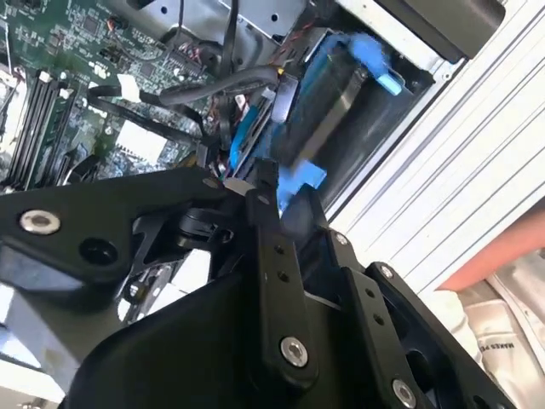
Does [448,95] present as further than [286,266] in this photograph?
Yes

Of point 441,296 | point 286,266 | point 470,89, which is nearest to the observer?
point 286,266

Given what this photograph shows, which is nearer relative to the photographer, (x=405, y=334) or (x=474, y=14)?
(x=405, y=334)

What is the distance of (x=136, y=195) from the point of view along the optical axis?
3.39 inches

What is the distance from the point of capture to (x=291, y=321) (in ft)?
0.230

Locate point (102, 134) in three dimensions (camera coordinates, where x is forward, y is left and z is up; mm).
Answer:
(354, 179, 74)

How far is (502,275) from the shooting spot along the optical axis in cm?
63.3

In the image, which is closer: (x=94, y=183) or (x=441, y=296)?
(x=94, y=183)

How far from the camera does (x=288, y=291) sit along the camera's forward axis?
78mm

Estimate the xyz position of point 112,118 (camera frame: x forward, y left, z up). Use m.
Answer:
(0.346, 0.165, 0.089)

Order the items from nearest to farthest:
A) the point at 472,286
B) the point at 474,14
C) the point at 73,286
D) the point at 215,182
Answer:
the point at 73,286, the point at 215,182, the point at 474,14, the point at 472,286

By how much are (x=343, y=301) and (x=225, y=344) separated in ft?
0.127

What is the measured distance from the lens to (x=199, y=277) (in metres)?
0.264

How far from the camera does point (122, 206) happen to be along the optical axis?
8.0 cm

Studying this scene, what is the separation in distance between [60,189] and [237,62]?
292 mm

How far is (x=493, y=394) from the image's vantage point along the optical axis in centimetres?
8.2

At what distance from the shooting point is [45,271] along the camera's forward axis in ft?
0.197

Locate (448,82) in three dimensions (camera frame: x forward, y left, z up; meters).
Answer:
(0.192, -0.101, 0.070)

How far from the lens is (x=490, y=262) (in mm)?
565

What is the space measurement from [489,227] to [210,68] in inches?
15.90

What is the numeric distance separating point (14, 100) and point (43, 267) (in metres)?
0.370

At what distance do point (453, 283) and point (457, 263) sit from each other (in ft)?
0.365

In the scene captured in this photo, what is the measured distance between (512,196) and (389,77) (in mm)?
332
